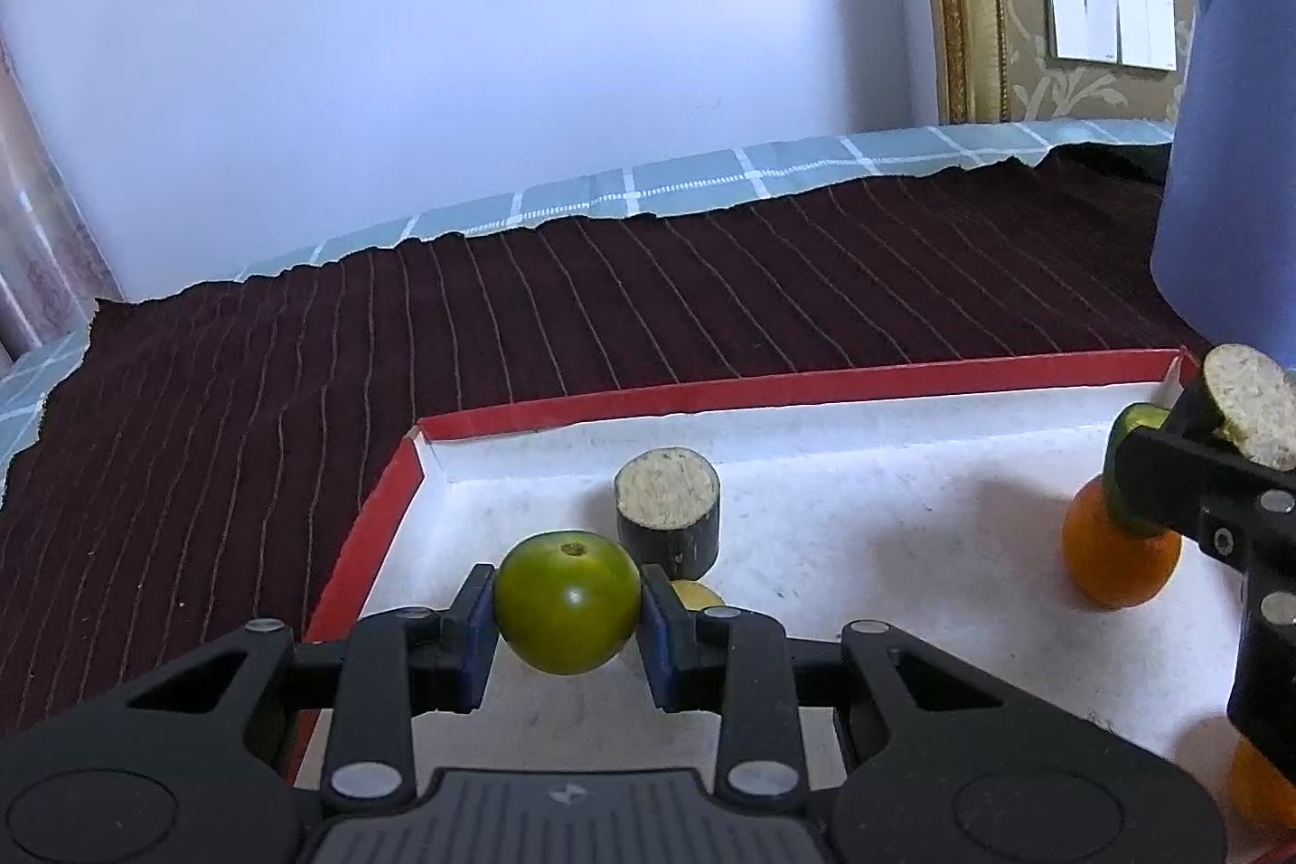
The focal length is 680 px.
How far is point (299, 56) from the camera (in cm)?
68.6
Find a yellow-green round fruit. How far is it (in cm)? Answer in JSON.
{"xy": [565, 590], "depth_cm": 12.7}
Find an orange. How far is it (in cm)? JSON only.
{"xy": [1117, 569], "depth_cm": 14.4}
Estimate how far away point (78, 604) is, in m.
0.27
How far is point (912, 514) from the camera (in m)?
0.20
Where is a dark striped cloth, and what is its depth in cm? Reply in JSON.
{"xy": [199, 472], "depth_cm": 32.5}
